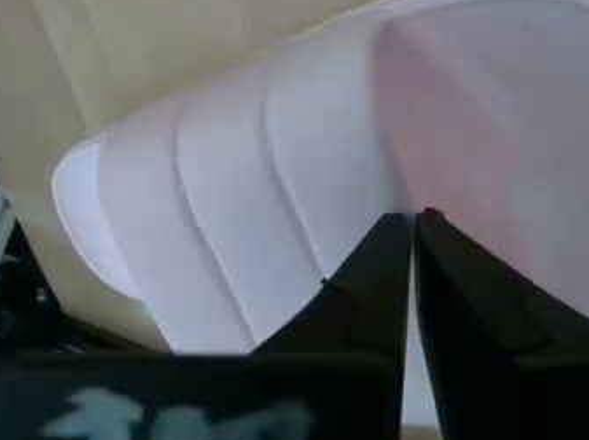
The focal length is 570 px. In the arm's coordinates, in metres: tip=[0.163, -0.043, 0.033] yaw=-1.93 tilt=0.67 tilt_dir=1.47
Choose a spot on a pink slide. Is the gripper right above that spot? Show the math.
Pink slide: at (519, 98)
Going straight down, the gripper lands at: (462, 185)
Offset right in the image: about 0.006 m
Offset up in the image: about 0.018 m
Image right, in the arm's axes = (cos(yaw), sin(yaw)) = (cos(-1.93), sin(-1.93)) = (-0.352, -0.936)
Image up, in the arm's axes = (-sin(yaw), cos(yaw)) = (0.936, -0.352)
Move = offset right * image right + offset up * image up = 0.006 * (-0.352, -0.936) + 0.018 * (0.936, -0.352) = (0.015, -0.012) m
Target = tip + move = (0.163, -0.043) + (0.015, -0.012) = (0.178, -0.055) m
Length of the move = sqrt(0.015^2 + (-0.012)^2) = 0.019 m
Lined up (within 0.02 m)? 0.019 < 0.02, so yes
